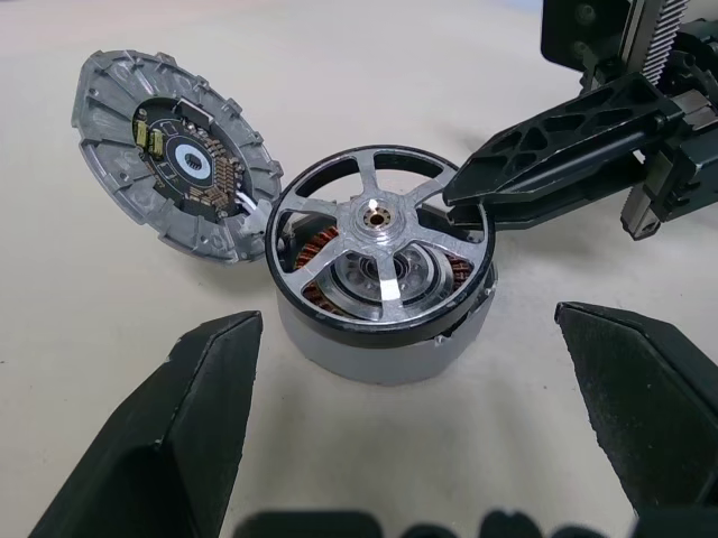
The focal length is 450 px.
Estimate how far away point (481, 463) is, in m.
0.15
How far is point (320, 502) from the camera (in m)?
0.14
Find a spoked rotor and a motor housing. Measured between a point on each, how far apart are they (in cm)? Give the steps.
Spoked rotor: pixel (381, 250), depth ≈ 14.5 cm
Motor housing: pixel (376, 351), depth ≈ 15.4 cm
Gap across the image ≈ 3.5 cm
Depth gap = 15.4 - 14.5 = 0.9 cm
Total distance = sqrt(gap across the image^2 + depth gap^2) = sqrt(3.5^2 + 0.9^2) = 3.6 cm
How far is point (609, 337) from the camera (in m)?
0.08
